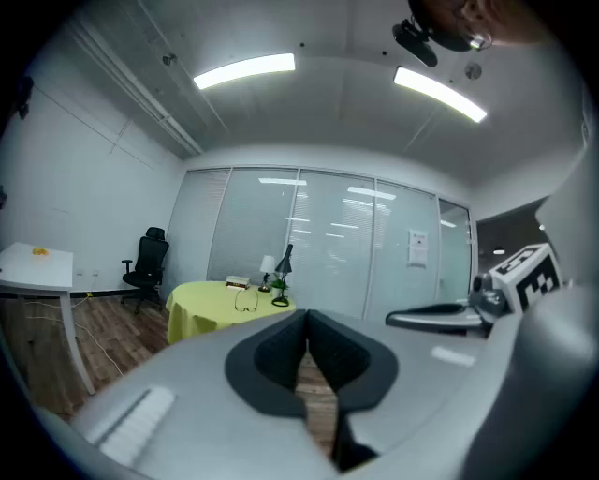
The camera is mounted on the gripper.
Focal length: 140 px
Depth-wise, how much farther is the spot at pixel (197, 133) than the spot at pixel (282, 209)? Round it. Reply in plain English.
Just about 0.3m.
From the viewpoint of this shot, is the spot at pixel (330, 116) under 4m away?
Yes
I need the actual distance from the spot at pixel (197, 133) to the spot at pixel (183, 319), not the on-screen one. Round it. Reply in plain English.
The distance is about 3.4m.
